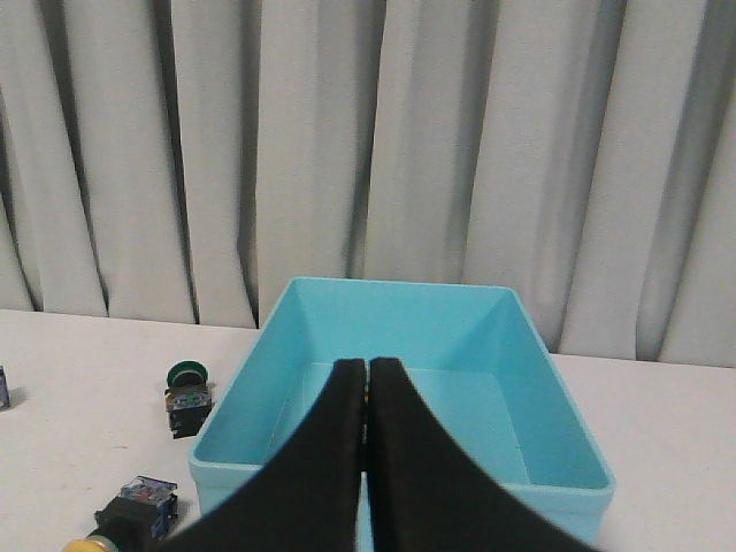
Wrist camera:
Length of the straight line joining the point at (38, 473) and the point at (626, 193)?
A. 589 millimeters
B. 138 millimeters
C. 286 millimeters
A.
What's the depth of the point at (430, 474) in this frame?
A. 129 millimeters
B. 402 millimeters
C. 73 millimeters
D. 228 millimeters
C.
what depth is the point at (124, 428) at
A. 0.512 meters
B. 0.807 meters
A.
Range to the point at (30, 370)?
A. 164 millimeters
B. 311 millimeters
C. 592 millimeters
C.
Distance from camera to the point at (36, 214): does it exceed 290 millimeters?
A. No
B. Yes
B.
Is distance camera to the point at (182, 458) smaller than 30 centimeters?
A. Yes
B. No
B.
